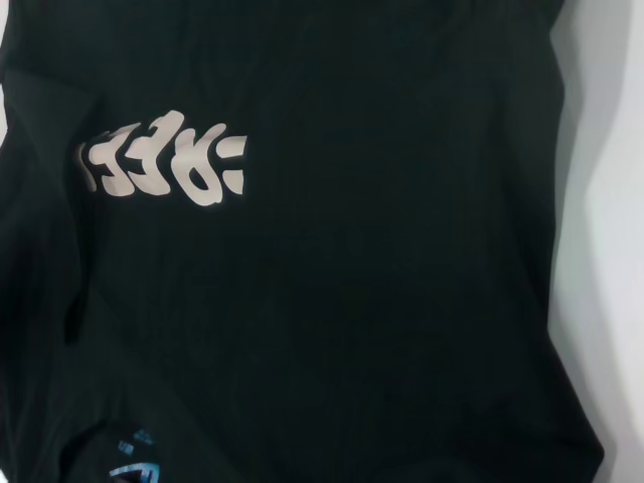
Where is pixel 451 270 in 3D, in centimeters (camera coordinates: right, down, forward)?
(4.4, 1.0, 21.8)

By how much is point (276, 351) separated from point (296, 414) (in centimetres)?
2.8

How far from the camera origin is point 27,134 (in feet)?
1.342

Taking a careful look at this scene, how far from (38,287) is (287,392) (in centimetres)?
23.5

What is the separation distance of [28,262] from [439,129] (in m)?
0.312

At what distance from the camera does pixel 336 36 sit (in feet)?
0.877

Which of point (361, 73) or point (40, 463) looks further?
point (40, 463)

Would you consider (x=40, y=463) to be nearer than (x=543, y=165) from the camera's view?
No

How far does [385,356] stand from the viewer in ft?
0.760

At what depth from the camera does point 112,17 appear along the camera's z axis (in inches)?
15.60

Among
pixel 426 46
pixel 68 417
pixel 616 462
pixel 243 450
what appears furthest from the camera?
pixel 68 417

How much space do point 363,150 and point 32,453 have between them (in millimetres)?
299

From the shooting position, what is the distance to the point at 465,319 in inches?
8.42

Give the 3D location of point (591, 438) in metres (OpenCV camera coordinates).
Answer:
(0.082, 0.061, 0.192)

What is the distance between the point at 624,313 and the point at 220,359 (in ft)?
0.583

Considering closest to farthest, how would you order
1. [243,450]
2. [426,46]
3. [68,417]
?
[426,46], [243,450], [68,417]

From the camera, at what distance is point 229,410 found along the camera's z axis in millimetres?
281

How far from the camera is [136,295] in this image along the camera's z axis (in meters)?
0.343

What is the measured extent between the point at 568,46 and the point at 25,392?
38.2 cm

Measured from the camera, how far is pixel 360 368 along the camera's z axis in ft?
0.780

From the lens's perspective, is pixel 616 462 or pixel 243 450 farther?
pixel 243 450

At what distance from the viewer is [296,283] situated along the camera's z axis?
10.41 inches

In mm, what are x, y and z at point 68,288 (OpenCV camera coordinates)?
(-164, 28, 388)
